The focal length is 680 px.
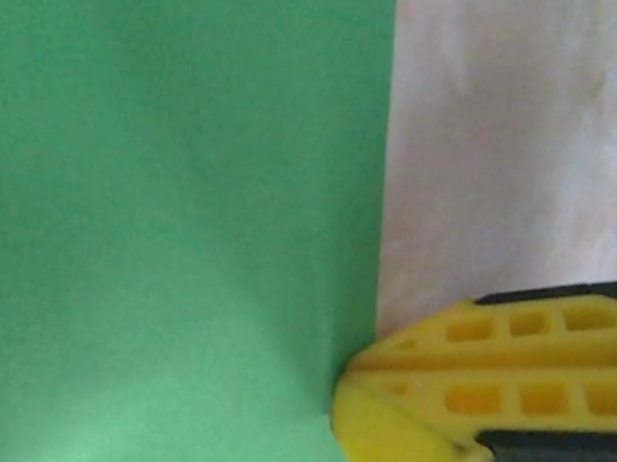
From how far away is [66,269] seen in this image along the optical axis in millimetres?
92

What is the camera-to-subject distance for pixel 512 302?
161mm

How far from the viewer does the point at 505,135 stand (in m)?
0.186

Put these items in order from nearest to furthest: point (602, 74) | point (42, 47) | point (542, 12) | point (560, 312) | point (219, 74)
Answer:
point (42, 47) → point (219, 74) → point (560, 312) → point (542, 12) → point (602, 74)

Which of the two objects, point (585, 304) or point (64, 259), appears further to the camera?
point (585, 304)

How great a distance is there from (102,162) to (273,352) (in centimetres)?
5.6

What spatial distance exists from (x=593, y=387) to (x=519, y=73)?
0.089 m

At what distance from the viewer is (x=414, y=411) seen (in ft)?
0.419

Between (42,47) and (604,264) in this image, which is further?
(604,264)

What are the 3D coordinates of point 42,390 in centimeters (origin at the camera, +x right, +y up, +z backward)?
(-3.9, -2.3, -9.3)

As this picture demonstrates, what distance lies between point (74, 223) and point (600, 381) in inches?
3.75

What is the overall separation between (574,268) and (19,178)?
211mm

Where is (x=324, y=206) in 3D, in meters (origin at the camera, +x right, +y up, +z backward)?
(0.003, 0.005, -0.135)

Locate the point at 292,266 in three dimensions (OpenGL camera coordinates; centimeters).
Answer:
(-0.3, -0.7, -13.1)

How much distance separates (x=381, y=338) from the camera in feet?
0.521

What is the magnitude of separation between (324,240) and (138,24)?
0.195 feet

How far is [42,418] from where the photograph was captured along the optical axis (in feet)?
0.309

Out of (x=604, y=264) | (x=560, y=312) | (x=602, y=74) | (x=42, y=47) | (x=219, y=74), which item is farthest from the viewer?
(x=604, y=264)

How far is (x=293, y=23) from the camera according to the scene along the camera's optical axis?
0.384ft

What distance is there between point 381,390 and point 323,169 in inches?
1.78

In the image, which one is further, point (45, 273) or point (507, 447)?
point (507, 447)

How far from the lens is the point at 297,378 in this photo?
0.461ft

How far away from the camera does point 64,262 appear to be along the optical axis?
0.092 metres
